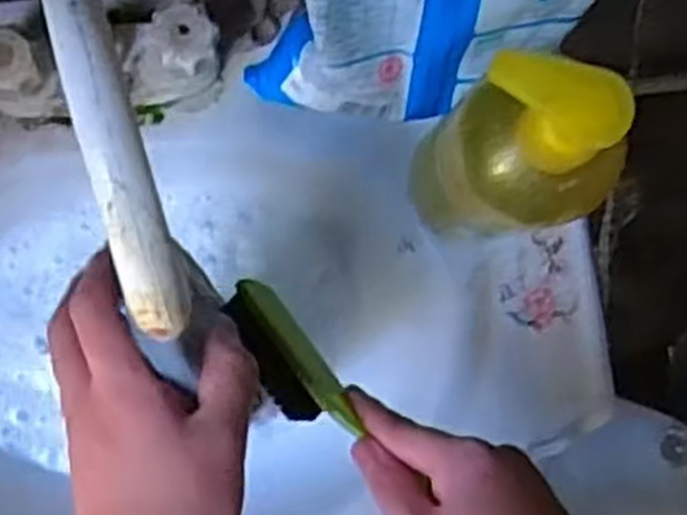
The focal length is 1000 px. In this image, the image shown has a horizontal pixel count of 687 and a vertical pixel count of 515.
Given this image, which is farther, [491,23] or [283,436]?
[283,436]

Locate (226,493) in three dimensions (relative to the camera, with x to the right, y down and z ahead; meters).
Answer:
(-0.051, 0.103, 0.435)

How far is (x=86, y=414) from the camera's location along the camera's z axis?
451 millimetres

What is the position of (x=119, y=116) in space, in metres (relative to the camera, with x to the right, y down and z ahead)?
(-0.084, -0.053, 0.382)

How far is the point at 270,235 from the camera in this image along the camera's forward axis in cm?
71.4

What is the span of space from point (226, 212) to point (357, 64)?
0.181m

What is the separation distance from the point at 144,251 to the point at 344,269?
32.7 cm

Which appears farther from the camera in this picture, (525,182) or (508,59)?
(525,182)

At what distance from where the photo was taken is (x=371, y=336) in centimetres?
70.6

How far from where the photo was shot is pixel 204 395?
447 millimetres

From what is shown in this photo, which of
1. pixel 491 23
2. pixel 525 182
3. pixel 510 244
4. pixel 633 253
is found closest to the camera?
pixel 525 182

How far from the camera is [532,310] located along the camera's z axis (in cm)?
65.8

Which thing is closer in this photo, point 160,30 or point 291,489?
point 160,30

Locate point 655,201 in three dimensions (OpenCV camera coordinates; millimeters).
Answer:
(418, -74, 1340)

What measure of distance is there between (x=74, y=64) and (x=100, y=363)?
0.462 feet

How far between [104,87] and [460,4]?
0.782ft

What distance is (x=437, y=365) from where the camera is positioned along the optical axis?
665mm

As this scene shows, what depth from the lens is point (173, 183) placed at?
0.702 m

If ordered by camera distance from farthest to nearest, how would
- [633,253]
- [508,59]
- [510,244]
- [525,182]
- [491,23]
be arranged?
[633,253] > [510,244] > [491,23] > [525,182] > [508,59]

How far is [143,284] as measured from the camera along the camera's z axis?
0.401m

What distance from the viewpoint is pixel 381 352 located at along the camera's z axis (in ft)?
2.292

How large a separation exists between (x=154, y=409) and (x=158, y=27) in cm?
24.1

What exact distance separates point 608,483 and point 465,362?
22.46 inches
